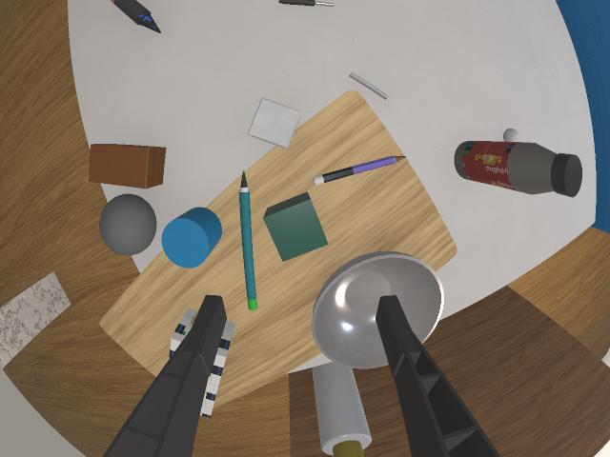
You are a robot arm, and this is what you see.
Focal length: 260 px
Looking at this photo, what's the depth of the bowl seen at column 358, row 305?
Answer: 27.5 cm
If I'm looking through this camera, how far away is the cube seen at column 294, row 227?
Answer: 20.8 cm
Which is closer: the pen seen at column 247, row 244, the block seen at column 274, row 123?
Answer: The block
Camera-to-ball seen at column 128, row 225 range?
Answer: 18.7 cm
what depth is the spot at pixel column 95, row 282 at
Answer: 112.0 cm
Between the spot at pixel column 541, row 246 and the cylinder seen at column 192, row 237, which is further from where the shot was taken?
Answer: The spot at pixel column 541, row 246
